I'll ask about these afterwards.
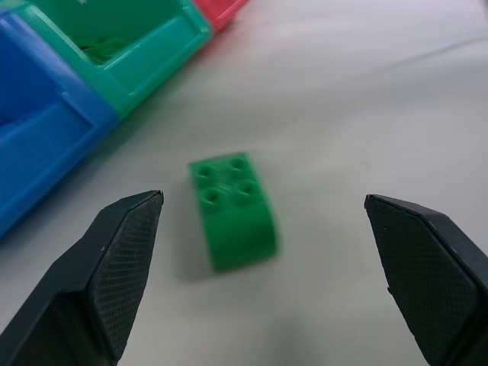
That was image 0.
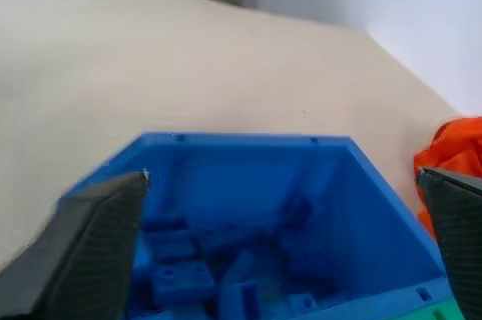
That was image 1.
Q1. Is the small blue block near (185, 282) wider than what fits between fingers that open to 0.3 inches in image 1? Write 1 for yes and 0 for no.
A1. 1

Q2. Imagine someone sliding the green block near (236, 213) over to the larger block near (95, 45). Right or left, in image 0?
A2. Left

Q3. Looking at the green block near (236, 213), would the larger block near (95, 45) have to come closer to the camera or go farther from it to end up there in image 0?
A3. Closer

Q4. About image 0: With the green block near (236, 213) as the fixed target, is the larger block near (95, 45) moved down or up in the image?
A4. Down

